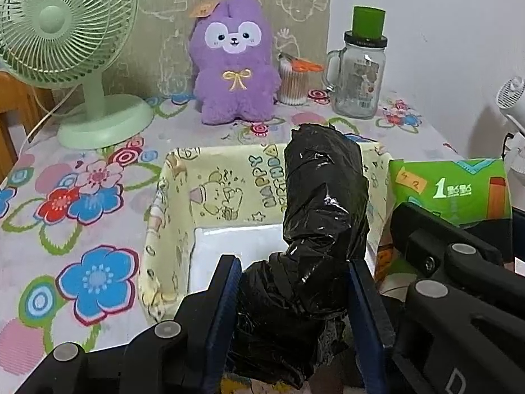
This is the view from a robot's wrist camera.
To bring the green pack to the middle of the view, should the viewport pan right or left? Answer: right
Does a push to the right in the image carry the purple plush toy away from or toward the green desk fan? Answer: away from
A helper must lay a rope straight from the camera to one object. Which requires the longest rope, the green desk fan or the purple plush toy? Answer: the purple plush toy
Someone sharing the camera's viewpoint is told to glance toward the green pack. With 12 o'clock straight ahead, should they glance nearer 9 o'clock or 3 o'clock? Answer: 3 o'clock
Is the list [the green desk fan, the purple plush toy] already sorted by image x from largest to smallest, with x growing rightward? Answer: no
